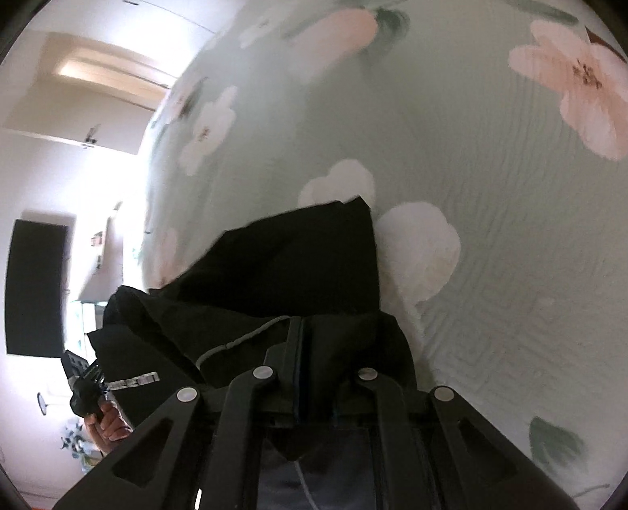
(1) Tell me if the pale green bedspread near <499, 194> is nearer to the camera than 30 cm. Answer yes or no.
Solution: yes
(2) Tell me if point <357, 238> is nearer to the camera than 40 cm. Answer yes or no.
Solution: yes
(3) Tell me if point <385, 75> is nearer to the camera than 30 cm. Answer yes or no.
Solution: yes
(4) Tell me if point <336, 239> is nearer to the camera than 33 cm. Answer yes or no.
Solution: yes
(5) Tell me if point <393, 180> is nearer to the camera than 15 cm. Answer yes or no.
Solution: no
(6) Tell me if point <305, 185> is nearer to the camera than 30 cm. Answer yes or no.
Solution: yes
